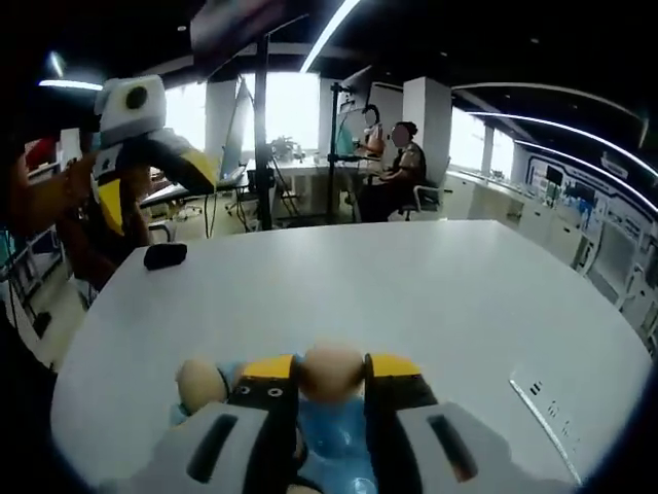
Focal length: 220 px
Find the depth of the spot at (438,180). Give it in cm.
Roughly 170.0 cm.
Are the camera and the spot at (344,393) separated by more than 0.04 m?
yes
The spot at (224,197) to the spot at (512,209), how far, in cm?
About 510.5 cm.
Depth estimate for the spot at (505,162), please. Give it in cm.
It's roughly 413.4 cm from the lens.
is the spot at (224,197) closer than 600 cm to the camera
yes
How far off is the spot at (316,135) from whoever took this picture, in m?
Approximately 3.678 m.
